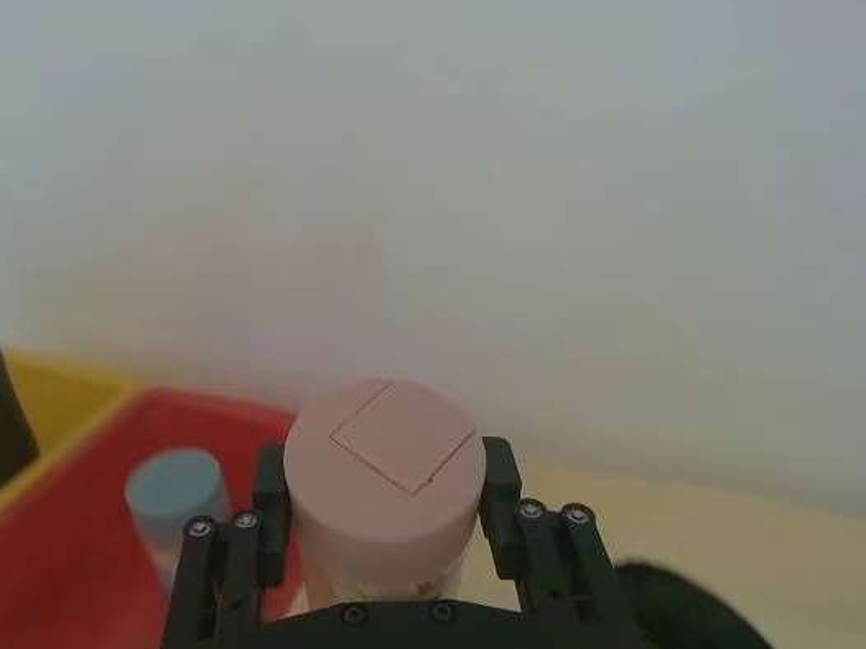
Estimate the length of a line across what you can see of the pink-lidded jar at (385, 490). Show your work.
Physical size: about 4.3 cm
Edges: (292, 498), (483, 482)
Size in the image = sqrt((483 - 292)^2 + (498 - 482)^2) = 192 px
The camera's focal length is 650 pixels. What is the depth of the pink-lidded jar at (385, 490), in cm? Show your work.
Depth = focal length * physical size / size in the image = 650 * 4.3 / 192 = 14.6 cm
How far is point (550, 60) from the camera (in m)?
0.269
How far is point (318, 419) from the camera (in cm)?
15.7
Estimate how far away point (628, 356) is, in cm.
32.9
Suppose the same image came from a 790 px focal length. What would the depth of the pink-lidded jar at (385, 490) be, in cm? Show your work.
Depth = focal length * physical size / size in the image = 790 * 4.3 / 192 = 17.7 cm
